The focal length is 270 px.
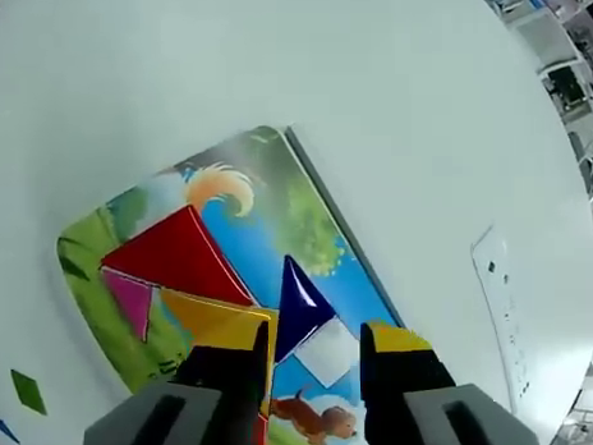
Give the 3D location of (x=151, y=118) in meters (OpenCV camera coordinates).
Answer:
(-0.098, -0.067, 0.152)

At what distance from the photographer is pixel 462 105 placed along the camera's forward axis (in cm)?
24.8

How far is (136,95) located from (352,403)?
0.244 meters

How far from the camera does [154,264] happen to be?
0.122 meters

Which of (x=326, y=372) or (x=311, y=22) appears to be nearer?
(x=326, y=372)

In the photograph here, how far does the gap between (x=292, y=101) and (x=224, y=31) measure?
9.0cm

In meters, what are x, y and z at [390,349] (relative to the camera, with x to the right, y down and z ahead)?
(0.032, 0.046, 0.085)

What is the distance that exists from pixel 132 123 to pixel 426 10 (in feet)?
1.358

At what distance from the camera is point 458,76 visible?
258 mm

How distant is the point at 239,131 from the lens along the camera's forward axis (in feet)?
0.550

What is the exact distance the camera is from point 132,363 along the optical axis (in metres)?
0.109

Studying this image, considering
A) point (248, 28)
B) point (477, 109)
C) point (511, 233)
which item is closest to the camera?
point (248, 28)

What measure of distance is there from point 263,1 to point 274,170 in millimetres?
187

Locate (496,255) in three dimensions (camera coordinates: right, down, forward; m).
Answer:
(0.204, 0.039, 0.222)

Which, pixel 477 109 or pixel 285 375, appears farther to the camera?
pixel 477 109

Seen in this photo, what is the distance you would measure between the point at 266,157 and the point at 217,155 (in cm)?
2.7

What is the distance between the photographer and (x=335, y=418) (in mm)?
130

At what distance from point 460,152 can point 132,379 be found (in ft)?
1.049

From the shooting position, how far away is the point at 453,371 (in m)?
0.188

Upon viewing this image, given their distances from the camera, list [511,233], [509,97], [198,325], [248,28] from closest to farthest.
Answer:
[198,325] < [248,28] < [511,233] < [509,97]

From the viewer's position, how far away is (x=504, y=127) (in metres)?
0.275

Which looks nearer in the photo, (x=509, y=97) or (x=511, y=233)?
(x=511, y=233)

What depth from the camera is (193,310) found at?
124 mm
